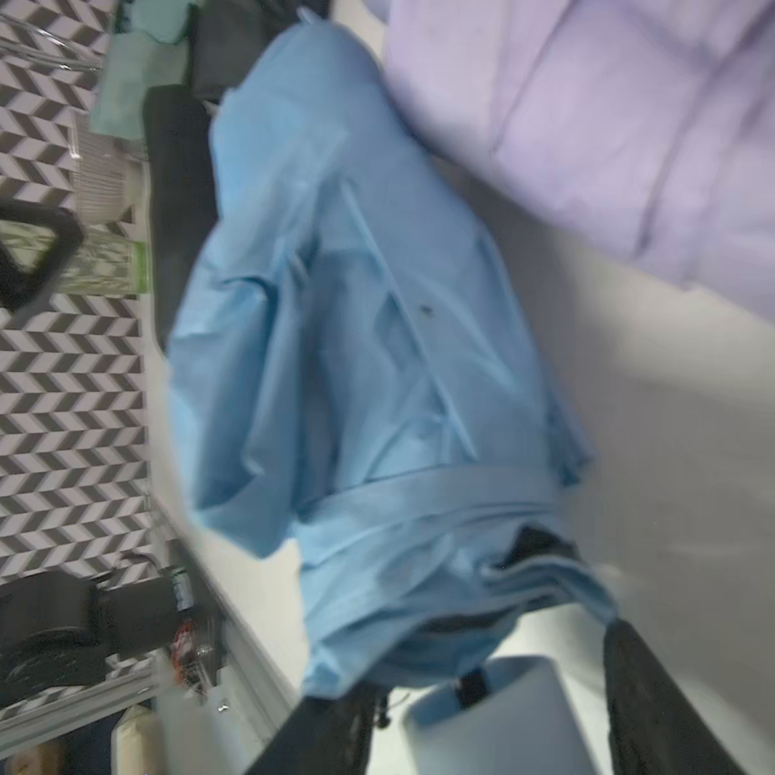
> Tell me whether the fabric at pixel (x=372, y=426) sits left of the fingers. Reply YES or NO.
YES
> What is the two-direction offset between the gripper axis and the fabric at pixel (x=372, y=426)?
left: 1.6 centimetres / up: 4.5 centimetres
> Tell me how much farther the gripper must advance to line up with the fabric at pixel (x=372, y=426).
1.2 centimetres
